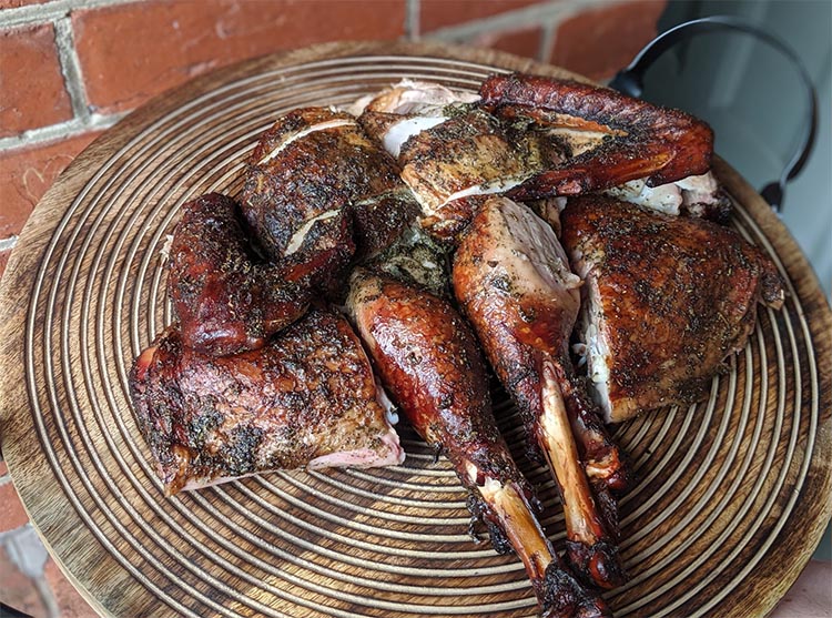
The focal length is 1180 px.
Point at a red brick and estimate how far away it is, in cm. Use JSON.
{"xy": [513, 41], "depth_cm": 79.8}
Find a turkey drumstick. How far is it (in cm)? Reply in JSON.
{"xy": [539, 361], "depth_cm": 48.5}
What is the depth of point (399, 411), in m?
0.496
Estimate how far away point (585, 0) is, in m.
0.811
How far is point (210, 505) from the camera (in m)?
0.477
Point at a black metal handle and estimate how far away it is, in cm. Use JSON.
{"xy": [734, 24], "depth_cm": 56.9}
